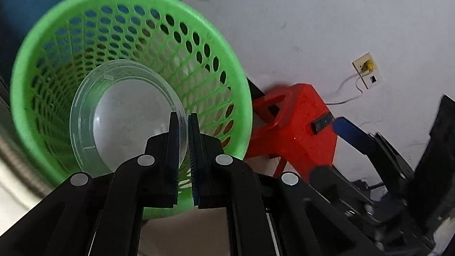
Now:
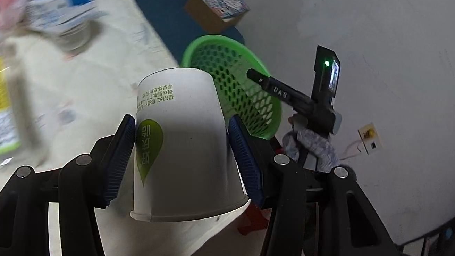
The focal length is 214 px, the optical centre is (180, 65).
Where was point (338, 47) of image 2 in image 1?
out of view
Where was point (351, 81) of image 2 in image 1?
[335, 4]
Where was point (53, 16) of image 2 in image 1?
out of view
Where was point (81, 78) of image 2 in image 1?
out of view
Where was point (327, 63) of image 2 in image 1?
moved
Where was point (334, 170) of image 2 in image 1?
on the gripper
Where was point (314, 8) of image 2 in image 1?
out of view
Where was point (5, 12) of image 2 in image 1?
out of view
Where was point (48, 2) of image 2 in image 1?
out of view
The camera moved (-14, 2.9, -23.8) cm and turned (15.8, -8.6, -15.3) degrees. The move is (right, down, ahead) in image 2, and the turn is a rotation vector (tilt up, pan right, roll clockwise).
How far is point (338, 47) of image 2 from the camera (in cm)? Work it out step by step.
Same point in image 1: out of view, so can't triangulate
Depth by eye ≈ 76.0 cm
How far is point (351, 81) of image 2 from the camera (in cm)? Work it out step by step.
Same point in image 1: (335, 4)
Lens distortion: too large to triangulate
Depth by eye ≈ 74.3 cm
